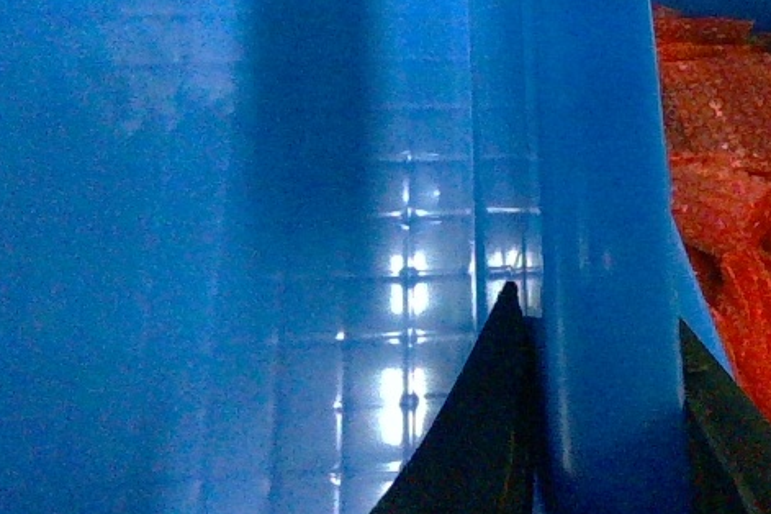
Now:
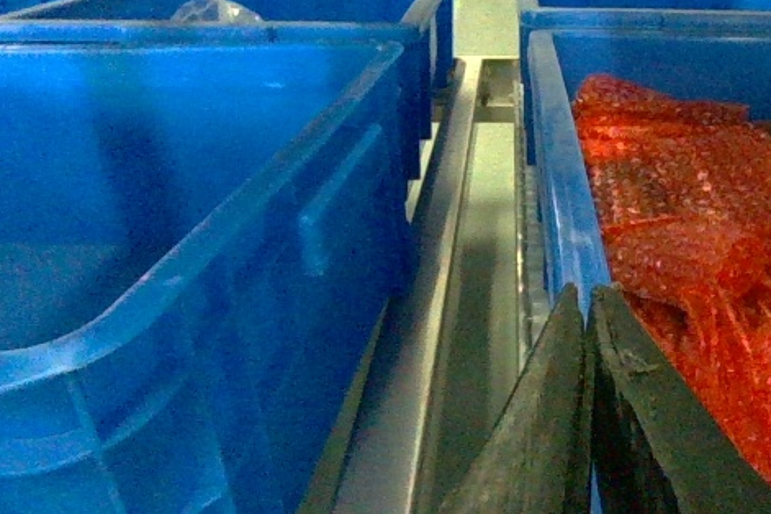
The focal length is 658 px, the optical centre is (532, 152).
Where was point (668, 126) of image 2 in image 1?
[679, 48]
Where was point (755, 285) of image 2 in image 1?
out of view
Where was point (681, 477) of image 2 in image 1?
on the gripper
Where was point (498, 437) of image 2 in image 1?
on the gripper
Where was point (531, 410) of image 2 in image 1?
on the gripper
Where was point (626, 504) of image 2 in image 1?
on the gripper
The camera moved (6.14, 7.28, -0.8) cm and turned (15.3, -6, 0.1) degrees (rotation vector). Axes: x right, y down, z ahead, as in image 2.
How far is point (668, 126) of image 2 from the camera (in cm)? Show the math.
In image 1: (679, 48)
Lens distortion: small
Without the rotation = (679, 48) rotated by (-15.3, 6, -0.1) degrees = (752, 224)
Parallax in y = 224 - 126 = 98 px
Pixels from centre = 224 - 152 = 72 px
Depth = (focal length * move down - pixels from centre * move ahead) / parallax = (658 * 7.28 - 72 * (-0.8)) / 98 = (4790.24 - (-57.6)) / 98 = 4847.84 / 98 = 49.5 cm
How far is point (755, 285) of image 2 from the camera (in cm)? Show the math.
In image 1: out of view, so can't triangulate
Estimated depth ~ 35.3 cm
